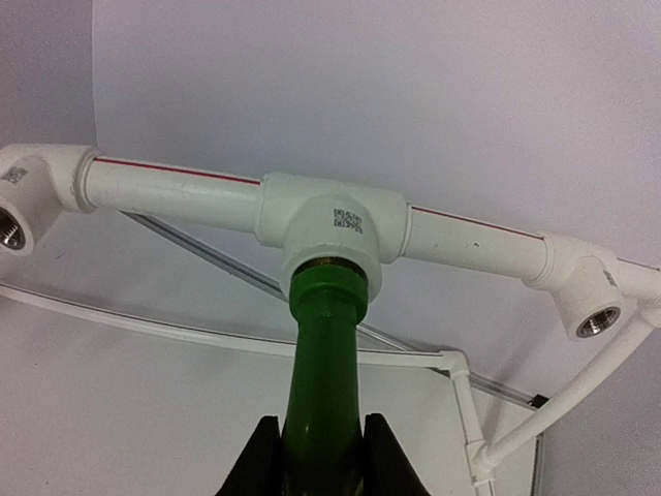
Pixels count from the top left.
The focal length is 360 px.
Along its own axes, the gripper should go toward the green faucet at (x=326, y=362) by 0.1cm left and 1.8cm up.
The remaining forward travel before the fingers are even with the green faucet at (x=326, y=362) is 1.0cm.
